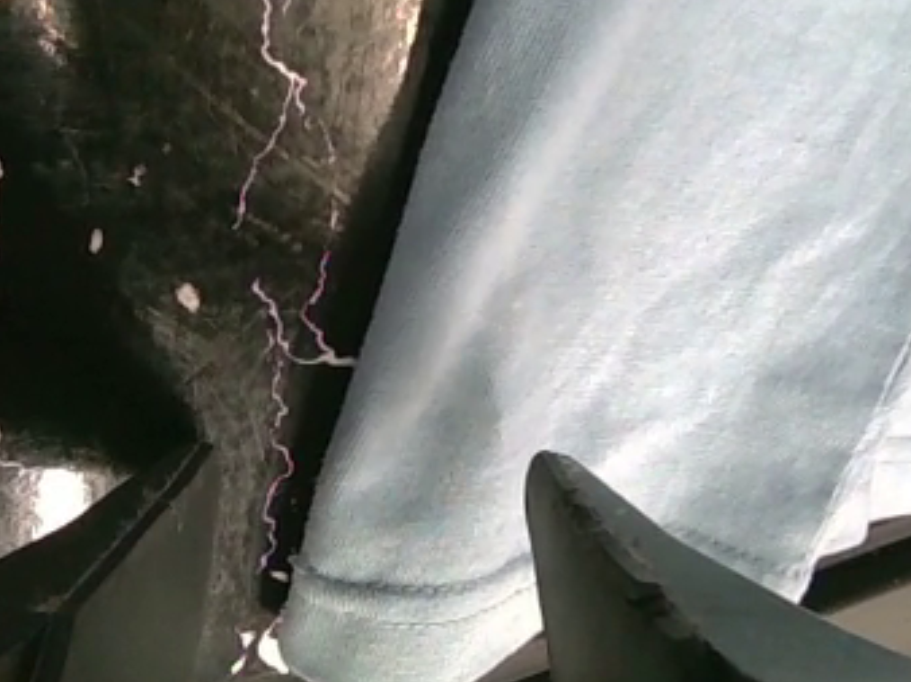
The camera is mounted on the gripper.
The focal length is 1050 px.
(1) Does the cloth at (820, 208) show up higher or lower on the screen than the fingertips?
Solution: In the 2D image, the cloth at (820, 208) appears higher than the fingertips.
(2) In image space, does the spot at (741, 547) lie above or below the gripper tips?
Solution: In the camera image, the spot at (741, 547) is below the gripper tips.
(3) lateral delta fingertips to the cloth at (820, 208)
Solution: 7.6 centimeters to the right, more or less.
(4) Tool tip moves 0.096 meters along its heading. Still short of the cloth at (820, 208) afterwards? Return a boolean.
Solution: false
